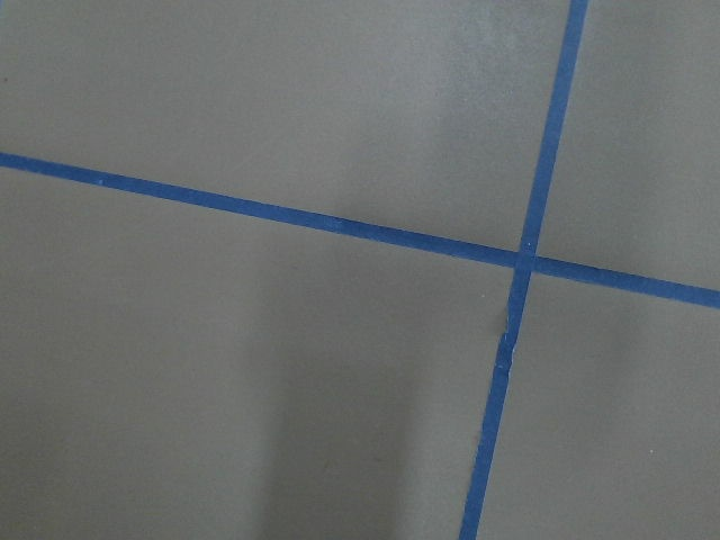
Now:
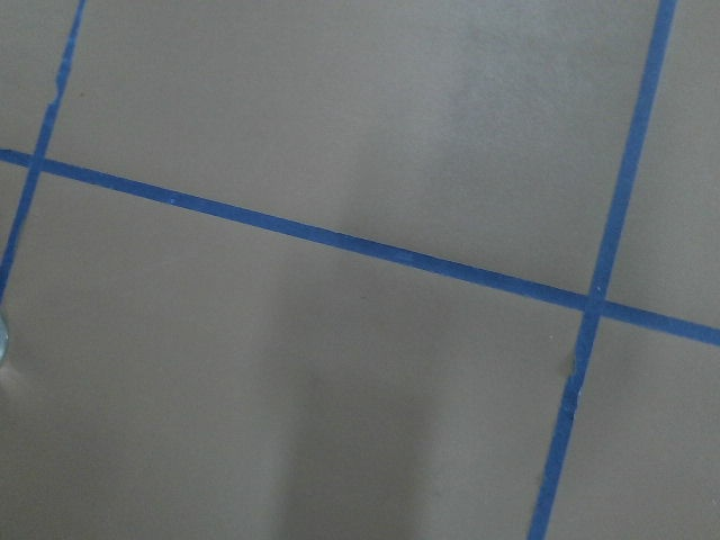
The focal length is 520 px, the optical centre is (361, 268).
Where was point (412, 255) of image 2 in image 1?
[342, 222]
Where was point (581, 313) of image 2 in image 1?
[511, 270]
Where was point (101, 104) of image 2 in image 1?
[25, 86]
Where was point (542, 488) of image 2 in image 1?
[481, 447]
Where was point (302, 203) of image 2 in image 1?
[230, 175]
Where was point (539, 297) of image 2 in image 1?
[470, 257]
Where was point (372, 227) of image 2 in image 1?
[302, 196]
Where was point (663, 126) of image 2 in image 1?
[587, 76]
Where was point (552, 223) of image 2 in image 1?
[480, 181]
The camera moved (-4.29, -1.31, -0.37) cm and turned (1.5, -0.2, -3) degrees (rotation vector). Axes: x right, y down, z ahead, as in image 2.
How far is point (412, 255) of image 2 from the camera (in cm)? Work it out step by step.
In image 1: (342, 222)
Lens distortion: small
Corrected for the turn = (342, 222) rotated by (-1.5, 0.2, 3) degrees = (346, 235)
Disparity in x = 346 - 412 = -66 px
Pixels from centre = 346 - 361 = -15 px
Depth = (focal length × move right - pixels from centre × move ahead) / disparity = (520 × (-4.29) - (-15) × (-0.37)) / (-66) = (-2230.8 - 5.55) / (-66) = -2236.35 / (-66) = 33.9 cm
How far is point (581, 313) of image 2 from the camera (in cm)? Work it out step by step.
In image 1: (511, 270)
Lens distortion: small
Corrected for the turn = (511, 270) rotated by (-1.5, 0.2, 3) degrees = (512, 292)
Disparity in x = 512 - 581 = -69 px
Pixels from centre = 512 - 361 = 151 px
Depth = (focal length × move right - pixels from centre × move ahead) / disparity = (520 × (-4.29) - 151 × (-0.37)) / (-69) = (-2230.8 - (-55.87)) / (-69) = -2174.93 / (-69) = 31.5 cm
